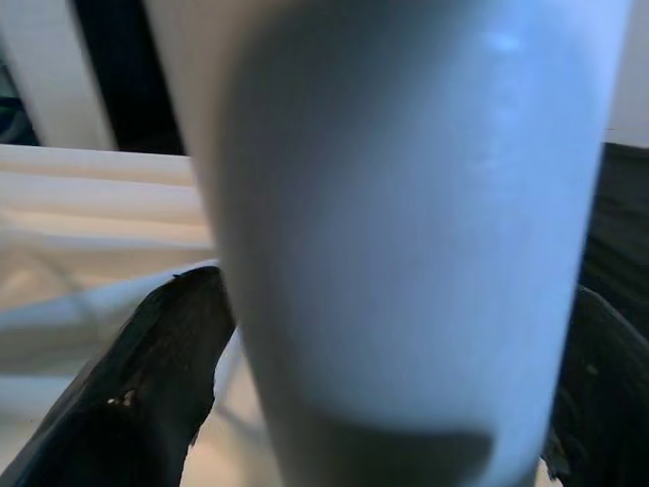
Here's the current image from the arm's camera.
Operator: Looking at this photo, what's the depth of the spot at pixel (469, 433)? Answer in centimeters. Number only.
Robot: 5.9
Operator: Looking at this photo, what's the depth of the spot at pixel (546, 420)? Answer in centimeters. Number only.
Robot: 7.1
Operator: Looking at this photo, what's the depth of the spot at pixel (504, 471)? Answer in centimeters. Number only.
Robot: 6.3
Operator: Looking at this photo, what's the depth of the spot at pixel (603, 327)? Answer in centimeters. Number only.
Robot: 6.6
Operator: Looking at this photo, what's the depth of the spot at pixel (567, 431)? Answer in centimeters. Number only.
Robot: 6.8
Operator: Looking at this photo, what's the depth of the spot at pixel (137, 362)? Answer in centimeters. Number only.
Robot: 6.2
